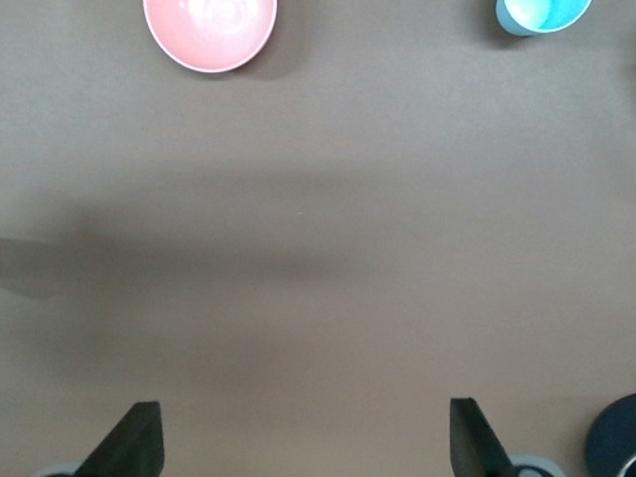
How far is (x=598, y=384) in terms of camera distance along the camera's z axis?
0.562 m

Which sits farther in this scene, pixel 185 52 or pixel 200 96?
pixel 200 96

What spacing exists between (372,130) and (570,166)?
0.706ft

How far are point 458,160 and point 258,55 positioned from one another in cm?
24.4

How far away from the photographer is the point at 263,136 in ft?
1.793

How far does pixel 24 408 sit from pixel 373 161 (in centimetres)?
58.0

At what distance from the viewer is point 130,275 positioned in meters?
0.613

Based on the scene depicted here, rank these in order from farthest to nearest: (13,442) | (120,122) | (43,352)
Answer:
1. (13,442)
2. (43,352)
3. (120,122)

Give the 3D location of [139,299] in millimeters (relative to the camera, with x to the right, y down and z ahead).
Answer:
(-221, 75, 620)

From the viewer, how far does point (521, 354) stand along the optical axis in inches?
22.29

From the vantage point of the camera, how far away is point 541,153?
1.664ft

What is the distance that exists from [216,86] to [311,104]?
107 millimetres

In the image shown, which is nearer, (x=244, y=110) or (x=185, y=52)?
(x=185, y=52)

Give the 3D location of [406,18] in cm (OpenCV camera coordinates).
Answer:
(9.2, -22.7, 49.5)

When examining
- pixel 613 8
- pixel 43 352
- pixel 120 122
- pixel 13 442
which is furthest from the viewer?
pixel 13 442

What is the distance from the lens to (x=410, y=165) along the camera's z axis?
0.530m

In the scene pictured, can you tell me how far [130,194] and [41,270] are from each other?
16.3cm

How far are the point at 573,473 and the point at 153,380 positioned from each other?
1.784 feet

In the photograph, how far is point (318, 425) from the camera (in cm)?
62.8

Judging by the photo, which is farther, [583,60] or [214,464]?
[214,464]

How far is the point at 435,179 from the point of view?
20.88 inches

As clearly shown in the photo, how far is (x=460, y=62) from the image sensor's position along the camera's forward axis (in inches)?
19.57

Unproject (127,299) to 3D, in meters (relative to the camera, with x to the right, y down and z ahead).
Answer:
(-0.238, 0.075, 0.623)
